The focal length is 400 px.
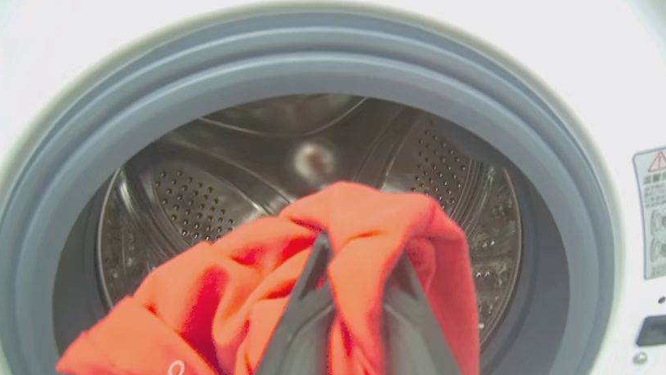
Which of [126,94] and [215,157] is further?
[215,157]

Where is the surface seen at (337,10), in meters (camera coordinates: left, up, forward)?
(-0.002, 0.070, 0.164)

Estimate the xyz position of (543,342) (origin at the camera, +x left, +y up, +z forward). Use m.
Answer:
(-0.139, -0.103, 0.247)

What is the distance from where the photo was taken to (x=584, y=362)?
0.232m

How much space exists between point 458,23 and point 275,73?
0.256 ft

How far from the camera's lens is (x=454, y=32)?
0.547ft

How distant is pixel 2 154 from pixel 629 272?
320 millimetres

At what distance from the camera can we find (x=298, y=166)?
58.8cm

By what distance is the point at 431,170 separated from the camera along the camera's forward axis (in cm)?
61.7

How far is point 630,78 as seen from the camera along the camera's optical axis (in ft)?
0.571

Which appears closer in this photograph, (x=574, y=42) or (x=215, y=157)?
(x=574, y=42)

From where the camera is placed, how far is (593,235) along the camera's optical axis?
0.656ft

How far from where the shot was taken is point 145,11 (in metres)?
0.162

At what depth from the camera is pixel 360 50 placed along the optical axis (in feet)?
0.550

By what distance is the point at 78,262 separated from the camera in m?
0.223

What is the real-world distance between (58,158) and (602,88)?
24.3cm

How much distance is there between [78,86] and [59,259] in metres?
0.086

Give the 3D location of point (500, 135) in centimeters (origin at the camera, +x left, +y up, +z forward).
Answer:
(-7.7, 2.4, 18.0)

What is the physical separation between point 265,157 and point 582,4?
461mm

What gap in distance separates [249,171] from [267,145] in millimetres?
45
